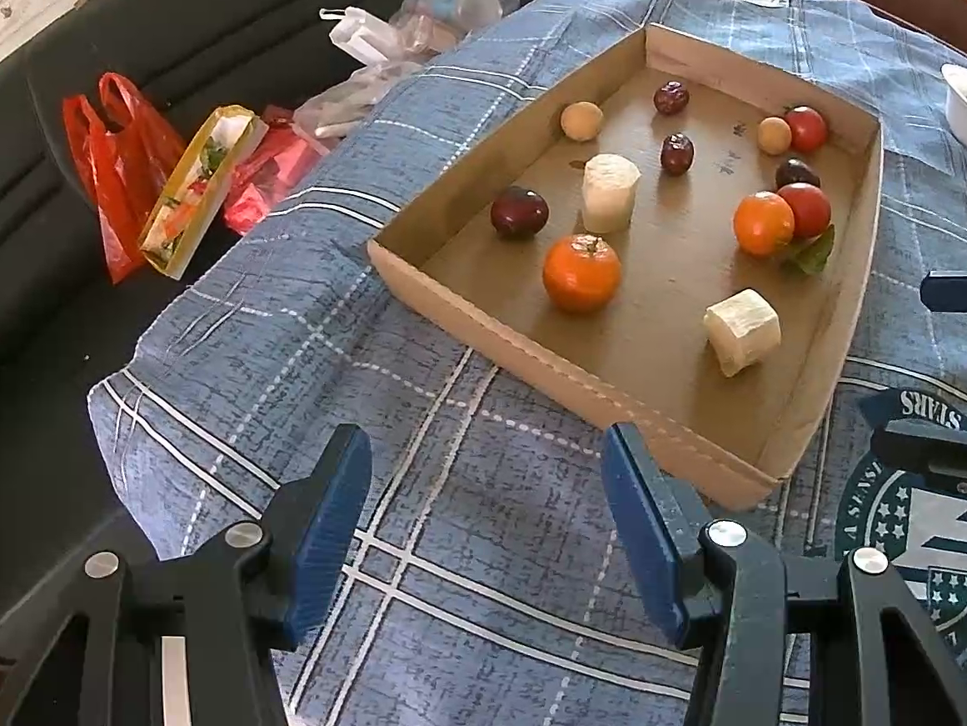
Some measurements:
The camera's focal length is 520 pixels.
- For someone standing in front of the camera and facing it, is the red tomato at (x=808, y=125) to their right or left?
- left
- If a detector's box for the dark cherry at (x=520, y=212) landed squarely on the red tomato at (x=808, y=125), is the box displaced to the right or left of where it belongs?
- right
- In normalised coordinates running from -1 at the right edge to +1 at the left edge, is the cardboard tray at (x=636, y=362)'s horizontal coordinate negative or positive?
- negative
